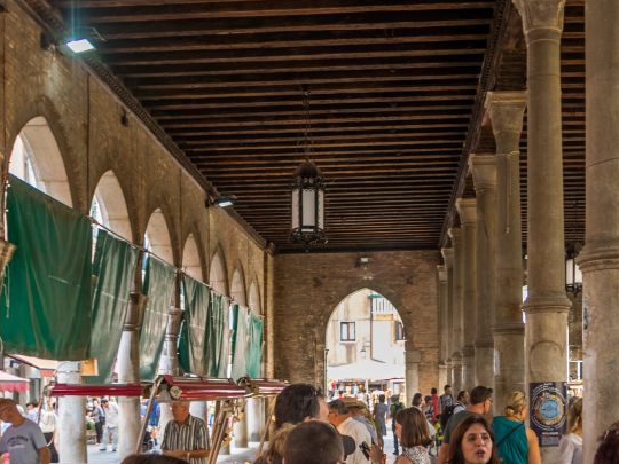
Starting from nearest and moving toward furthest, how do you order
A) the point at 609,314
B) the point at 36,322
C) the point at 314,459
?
the point at 314,459, the point at 609,314, the point at 36,322

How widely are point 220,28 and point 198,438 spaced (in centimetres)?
513

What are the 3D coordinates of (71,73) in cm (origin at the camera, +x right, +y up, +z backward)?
(-284, 189, -1221)

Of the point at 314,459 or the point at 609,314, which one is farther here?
the point at 609,314

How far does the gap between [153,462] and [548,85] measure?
695 cm

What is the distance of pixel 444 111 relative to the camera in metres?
15.2

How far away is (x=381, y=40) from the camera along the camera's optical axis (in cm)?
1192

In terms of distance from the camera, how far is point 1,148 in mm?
10124

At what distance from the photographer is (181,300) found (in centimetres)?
1809

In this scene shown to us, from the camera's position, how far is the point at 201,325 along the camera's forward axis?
19.6 meters

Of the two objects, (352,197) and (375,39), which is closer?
(375,39)

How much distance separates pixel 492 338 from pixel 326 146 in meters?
5.09

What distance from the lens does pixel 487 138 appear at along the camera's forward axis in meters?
14.6

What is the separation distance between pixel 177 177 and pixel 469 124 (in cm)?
535

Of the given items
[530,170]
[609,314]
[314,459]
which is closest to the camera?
[314,459]

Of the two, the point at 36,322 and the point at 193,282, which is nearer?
the point at 36,322

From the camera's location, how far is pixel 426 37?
11893 millimetres

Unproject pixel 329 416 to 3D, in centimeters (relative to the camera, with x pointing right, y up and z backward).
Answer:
(14, -124, -668)

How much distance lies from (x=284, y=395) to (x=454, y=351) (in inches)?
655

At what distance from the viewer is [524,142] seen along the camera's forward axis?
16.5 m

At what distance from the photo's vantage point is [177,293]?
1796 cm

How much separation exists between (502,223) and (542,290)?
3.60 m

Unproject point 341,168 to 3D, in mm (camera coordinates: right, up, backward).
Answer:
(602, 1192, -18860)
